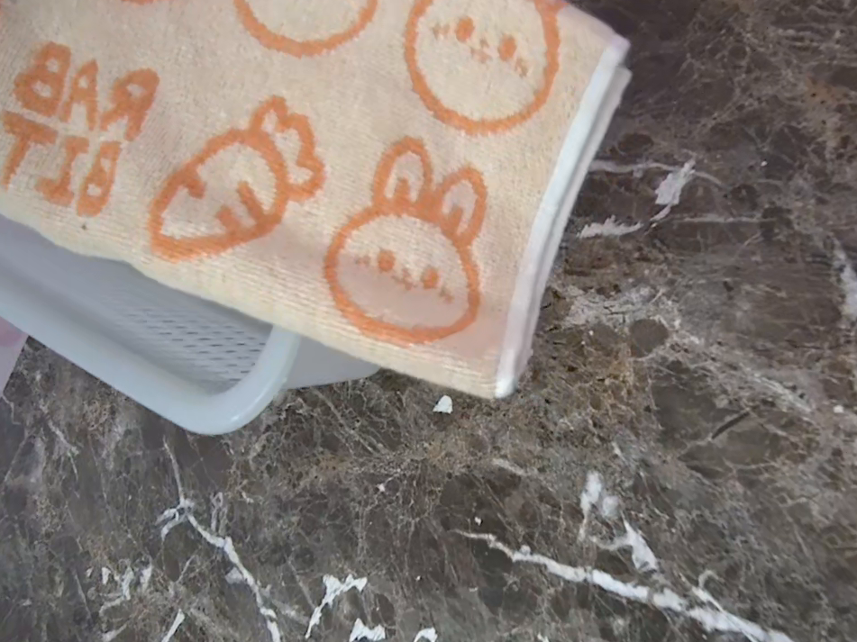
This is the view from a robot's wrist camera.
From this view, does the orange bunny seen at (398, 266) appear narrower than 60 millimetres? Yes or no?

Yes

left or right: which way does the orange bunny go to reach the towel seen at (254, 89)?

left

If the robot picked up the towel seen at (254, 89) and carried it over to the orange bunny, would it move up or down in the image?

down

